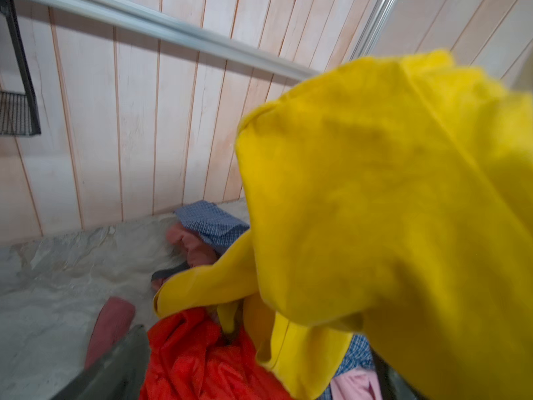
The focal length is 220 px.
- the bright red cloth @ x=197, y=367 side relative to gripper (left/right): left
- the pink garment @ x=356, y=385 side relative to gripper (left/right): right
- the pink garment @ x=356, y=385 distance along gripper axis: 4.6 inches
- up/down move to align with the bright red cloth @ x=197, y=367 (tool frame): down by 7.3 inches
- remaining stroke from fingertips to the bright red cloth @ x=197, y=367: 3.7 inches
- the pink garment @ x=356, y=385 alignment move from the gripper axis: right by 5.7 inches and down by 10.8 inches
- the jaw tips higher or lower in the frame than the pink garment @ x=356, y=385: higher
